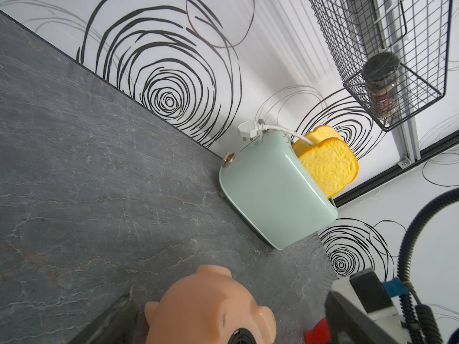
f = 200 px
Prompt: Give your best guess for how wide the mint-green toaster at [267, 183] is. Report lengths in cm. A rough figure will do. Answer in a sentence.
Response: The mint-green toaster at [267, 183] has a width of 15 cm.

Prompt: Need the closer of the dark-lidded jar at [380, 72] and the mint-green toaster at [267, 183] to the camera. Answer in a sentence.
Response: From the camera's viewpoint, the closer of the dark-lidded jar at [380, 72] and the mint-green toaster at [267, 183] is the dark-lidded jar.

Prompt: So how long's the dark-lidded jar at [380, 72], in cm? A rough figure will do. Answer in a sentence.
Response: The physical length of the dark-lidded jar at [380, 72] comes to roughly 10 cm.

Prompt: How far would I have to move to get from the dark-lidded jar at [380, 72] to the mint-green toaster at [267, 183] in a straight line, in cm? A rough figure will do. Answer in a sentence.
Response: From the dark-lidded jar at [380, 72] to the mint-green toaster at [267, 183] it is 22 cm.

